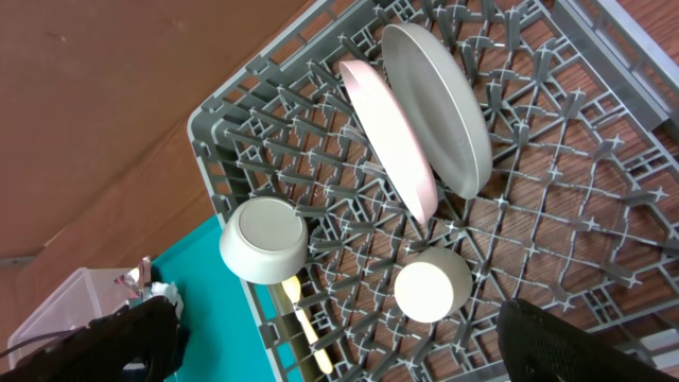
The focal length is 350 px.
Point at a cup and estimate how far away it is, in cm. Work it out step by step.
Pixel: (262, 240)
Opposite edges: (220, 240), (307, 240)
Size in pixels = 307 - 220 = 87 px
True size ≈ 10.9 cm
Distance from the camera = focal length * true size / size in pixels = 350 * 10.9 / 87 = 43.9 cm
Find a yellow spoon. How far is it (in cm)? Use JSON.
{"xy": [291, 284], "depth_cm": 47.2}
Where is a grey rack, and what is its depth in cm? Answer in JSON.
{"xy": [562, 235], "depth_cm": 36.8}
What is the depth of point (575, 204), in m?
0.365
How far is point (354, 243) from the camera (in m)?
0.479
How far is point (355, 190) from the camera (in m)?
0.479
